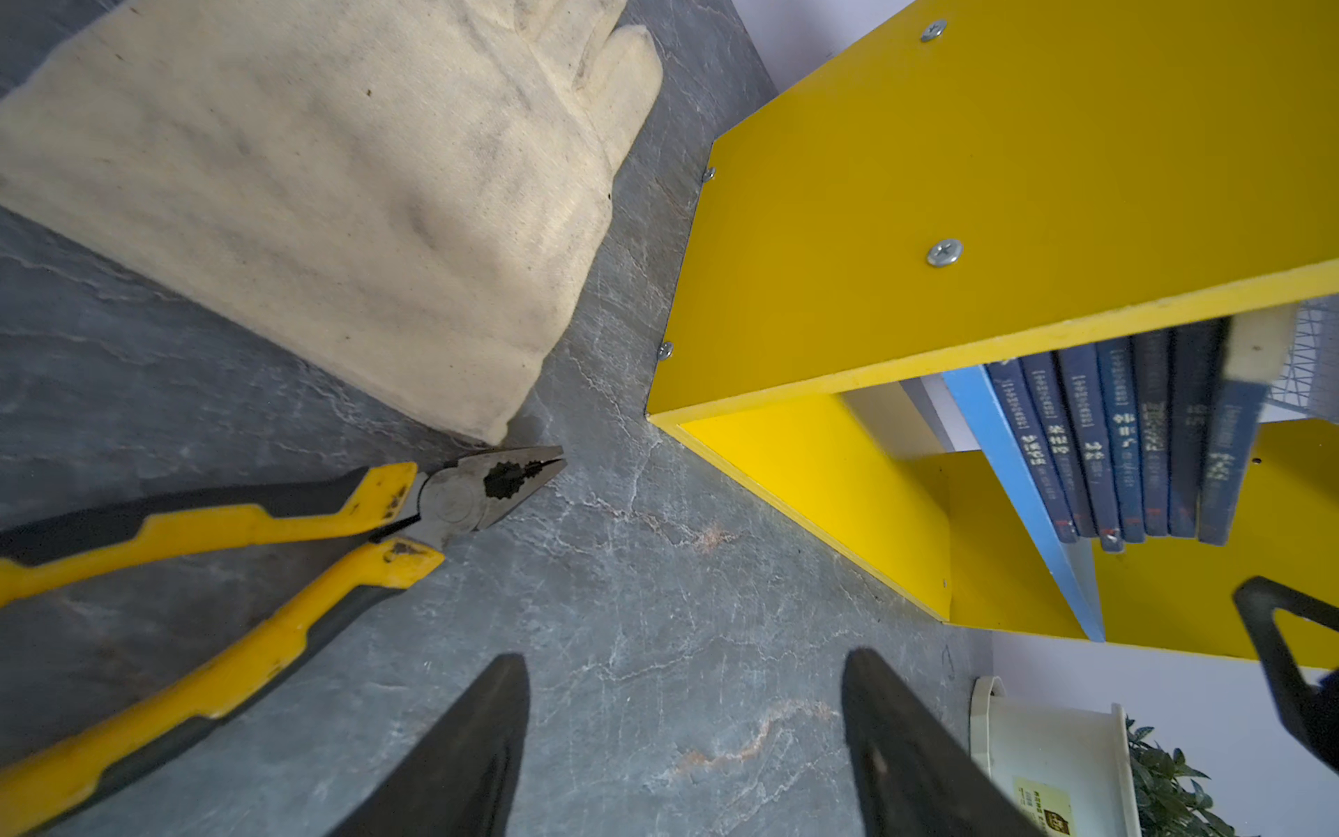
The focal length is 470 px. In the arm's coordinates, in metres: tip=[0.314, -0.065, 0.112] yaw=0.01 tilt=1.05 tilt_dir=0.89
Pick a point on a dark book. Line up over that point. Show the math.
Dark book: pixel (1081, 381)
Spot straight below the gripper: (450, 631)
Error right in the picture ≈ 0.111 m
Error up in the picture ≈ 0.072 m
Picture right, in the arm's axes = (cos(yaw), sin(yaw)) = (cos(0.01), sin(0.01)) = (1.000, 0.010)
Picture up, in the arm's axes = (-sin(yaw), cos(yaw)) = (-0.010, 1.000)
Move = error right × picture right + error up × picture up = 0.111 × (1.000, 0.010) + 0.072 × (-0.010, 1.000) = (0.110, 0.073) m
Target = tip + move = (0.314, -0.065) + (0.110, 0.073) = (0.424, 0.008) m
Length of the move = √(0.110² + 0.073²) = 0.132 m
Lined up to begin with (within 0.02 m)? 0.132 ≥ 0.02, so no
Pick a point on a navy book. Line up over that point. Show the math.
Navy book: pixel (1006, 373)
Spot straight below the gripper: (450, 631)
Error right in the picture ≈ 0.100 m
Error up in the picture ≈ 0.075 m
Picture right, in the arm's axes = (cos(yaw), sin(yaw)) = (cos(0.01), sin(0.01)) = (1.000, 0.010)
Picture up, in the arm's axes = (-sin(yaw), cos(yaw)) = (-0.010, 1.000)
Move = error right × picture right + error up × picture up = 0.100 × (1.000, 0.010) + 0.075 × (-0.010, 1.000) = (0.099, 0.076) m
Target = tip + move = (0.314, -0.065) + (0.099, 0.076) = (0.413, 0.011) m
Length of the move = √(0.099² + 0.076²) = 0.125 m
Lined up to begin with (within 0.02 m)? 0.125 ≥ 0.02, so no
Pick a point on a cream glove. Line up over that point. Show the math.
Cream glove: pixel (351, 167)
Spot straight below the gripper: (450, 631)
Error right in the picture ≈ -0.052 m
Error up in the picture ≈ 0.135 m
Picture right, in the arm's axes = (cos(yaw), sin(yaw)) = (cos(0.01), sin(0.01)) = (1.000, 0.010)
Picture up, in the arm's axes = (-sin(yaw), cos(yaw)) = (-0.010, 1.000)
Move = error right × picture right + error up × picture up = -0.052 × (1.000, 0.010) + 0.135 × (-0.010, 1.000) = (-0.053, 0.134) m
Target = tip + move = (0.314, -0.065) + (-0.053, 0.134) = (0.261, 0.069) m
Length of the move = √((-0.053)² + 0.134²) = 0.144 m
Lined up to begin with (within 0.02 m)? 0.144 ≥ 0.02, so no
